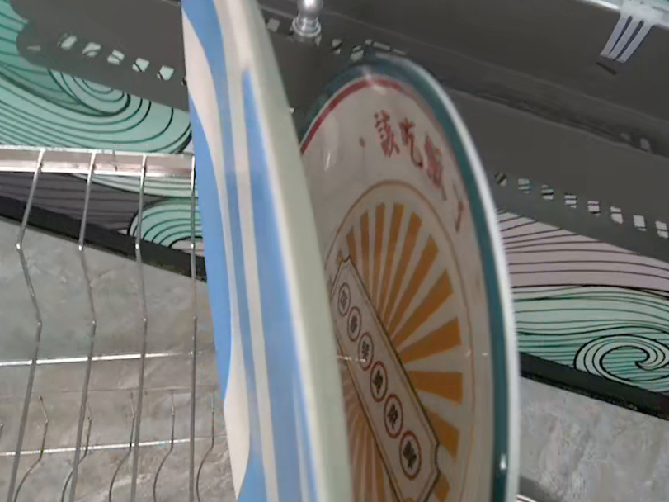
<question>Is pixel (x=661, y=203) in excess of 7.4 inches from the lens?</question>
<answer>Yes</answer>
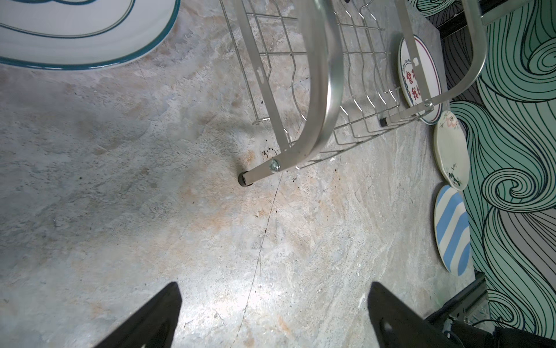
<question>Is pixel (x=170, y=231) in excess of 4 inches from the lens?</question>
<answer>Yes</answer>
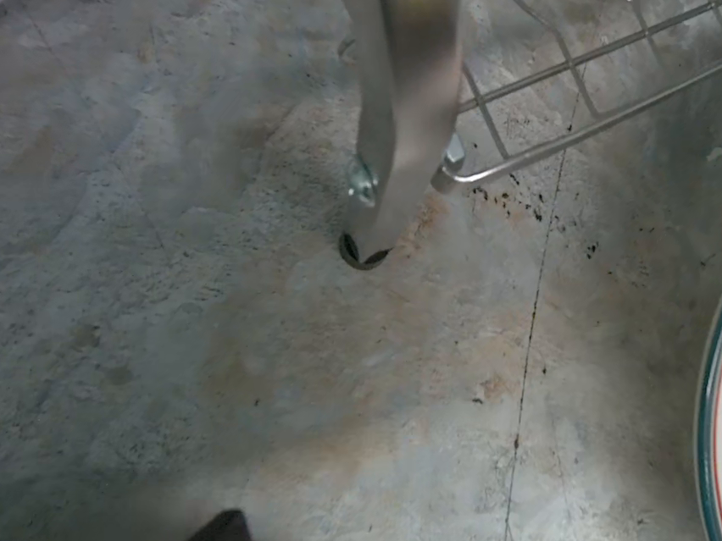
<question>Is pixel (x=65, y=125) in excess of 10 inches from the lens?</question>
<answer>No</answer>
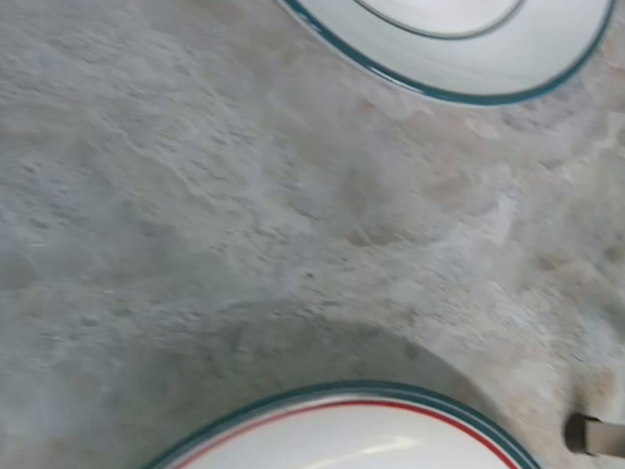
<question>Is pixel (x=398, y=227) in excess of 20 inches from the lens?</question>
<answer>No</answer>
